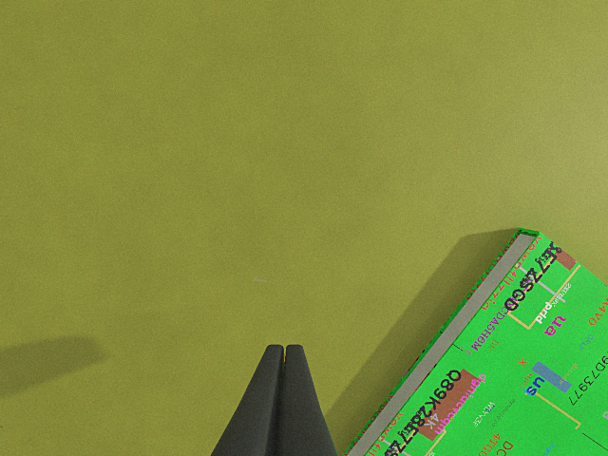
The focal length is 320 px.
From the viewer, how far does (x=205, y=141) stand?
0.15 meters

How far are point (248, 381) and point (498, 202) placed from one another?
0.534 feet

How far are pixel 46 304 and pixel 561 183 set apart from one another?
0.887 feet

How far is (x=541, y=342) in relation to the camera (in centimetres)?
16.5

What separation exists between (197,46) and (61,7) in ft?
0.19

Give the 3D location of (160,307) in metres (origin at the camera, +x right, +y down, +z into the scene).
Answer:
(-0.073, 0.040, 0.163)

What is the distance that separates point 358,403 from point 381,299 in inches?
2.41

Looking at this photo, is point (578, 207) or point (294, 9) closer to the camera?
point (294, 9)

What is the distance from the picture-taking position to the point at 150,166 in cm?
15.2

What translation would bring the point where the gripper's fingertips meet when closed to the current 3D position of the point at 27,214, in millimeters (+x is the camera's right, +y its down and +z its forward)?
(-123, -58, 23)

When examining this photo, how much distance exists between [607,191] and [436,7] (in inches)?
5.20

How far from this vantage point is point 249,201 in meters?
0.16

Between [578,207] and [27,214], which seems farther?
[578,207]

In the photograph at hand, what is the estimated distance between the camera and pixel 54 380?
16.4cm

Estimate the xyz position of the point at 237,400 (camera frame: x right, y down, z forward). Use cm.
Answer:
(-3.6, 9.3, 17.4)

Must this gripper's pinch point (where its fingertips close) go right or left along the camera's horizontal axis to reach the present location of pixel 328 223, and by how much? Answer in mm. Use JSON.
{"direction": "right", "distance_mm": 20}

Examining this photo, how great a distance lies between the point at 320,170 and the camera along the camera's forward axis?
158 millimetres

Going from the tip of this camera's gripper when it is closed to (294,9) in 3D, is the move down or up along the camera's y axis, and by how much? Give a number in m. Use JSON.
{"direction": "up", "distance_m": 0.151}

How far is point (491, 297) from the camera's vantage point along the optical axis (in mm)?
159

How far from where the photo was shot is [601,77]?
0.16 meters

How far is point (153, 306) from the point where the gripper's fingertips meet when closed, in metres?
0.08

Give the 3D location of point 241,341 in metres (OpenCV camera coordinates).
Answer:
(-0.033, 0.060, 0.169)

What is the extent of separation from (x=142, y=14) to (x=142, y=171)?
0.225 feet

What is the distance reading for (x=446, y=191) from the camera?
0.17 m
